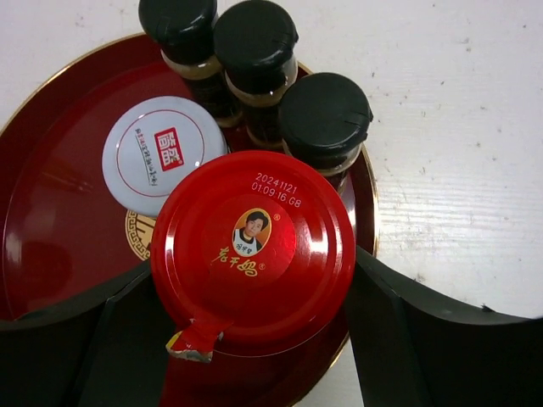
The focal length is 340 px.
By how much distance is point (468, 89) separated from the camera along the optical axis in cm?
25.2

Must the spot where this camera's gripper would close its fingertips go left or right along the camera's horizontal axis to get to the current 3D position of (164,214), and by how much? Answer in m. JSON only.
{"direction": "left", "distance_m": 0.030}

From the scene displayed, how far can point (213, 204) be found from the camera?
0.11 metres

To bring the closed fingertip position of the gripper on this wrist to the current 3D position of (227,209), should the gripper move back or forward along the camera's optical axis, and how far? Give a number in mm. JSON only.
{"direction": "back", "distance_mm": 42}

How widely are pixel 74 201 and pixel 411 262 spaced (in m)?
0.26

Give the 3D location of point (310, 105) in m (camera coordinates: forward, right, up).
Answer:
(0.146, 0.017, 0.044)

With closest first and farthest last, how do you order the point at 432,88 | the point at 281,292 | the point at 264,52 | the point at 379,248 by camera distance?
1. the point at 281,292
2. the point at 264,52
3. the point at 379,248
4. the point at 432,88

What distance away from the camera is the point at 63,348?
60 millimetres

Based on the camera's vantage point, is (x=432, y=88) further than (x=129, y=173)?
Yes

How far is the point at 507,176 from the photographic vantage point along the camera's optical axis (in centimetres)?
23.5

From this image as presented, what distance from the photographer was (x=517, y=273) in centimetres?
22.1

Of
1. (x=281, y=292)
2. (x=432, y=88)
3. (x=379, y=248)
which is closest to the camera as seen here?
(x=281, y=292)

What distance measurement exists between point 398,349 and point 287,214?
1.90 inches

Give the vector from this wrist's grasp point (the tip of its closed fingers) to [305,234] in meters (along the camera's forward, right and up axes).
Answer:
(-0.046, 0.015, 0.011)

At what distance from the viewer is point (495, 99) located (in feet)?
0.81

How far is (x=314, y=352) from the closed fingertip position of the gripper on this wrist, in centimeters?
10.8

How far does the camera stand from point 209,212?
0.11 meters

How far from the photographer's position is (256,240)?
0.10 meters

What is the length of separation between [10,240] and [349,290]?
279 mm

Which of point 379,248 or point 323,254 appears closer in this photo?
point 323,254

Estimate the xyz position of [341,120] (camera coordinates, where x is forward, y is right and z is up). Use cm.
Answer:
(14.3, 2.9, 3.7)

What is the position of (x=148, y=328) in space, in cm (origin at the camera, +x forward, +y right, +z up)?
(10.0, -3.8, -3.7)

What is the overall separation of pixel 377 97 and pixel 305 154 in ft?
0.47

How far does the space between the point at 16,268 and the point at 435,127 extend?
0.34 meters

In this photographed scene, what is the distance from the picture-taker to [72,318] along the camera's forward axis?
2.73 inches

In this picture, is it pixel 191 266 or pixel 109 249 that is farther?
pixel 109 249

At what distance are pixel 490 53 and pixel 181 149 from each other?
0.25 meters
